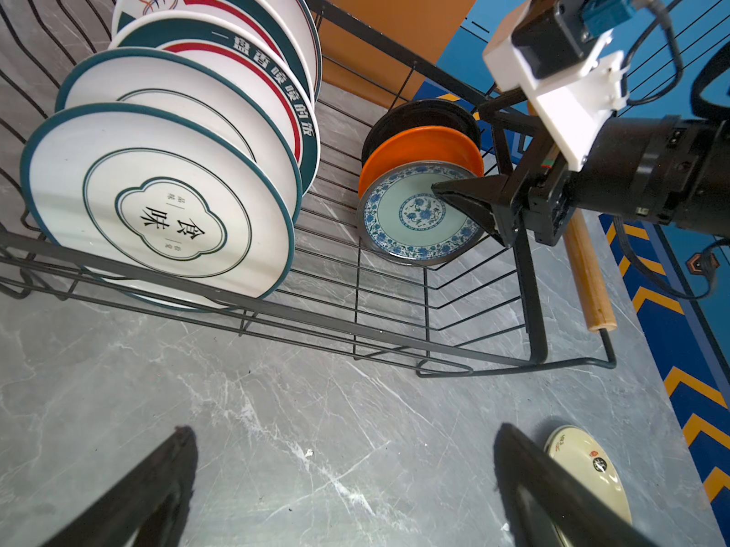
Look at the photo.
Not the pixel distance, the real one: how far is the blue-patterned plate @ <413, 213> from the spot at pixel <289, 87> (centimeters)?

19.1

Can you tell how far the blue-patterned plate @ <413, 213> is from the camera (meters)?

0.372

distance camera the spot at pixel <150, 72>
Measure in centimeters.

18.9

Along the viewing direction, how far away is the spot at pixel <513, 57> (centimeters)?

16.6

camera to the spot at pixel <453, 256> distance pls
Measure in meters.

0.401

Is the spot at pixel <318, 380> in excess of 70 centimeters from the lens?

No.

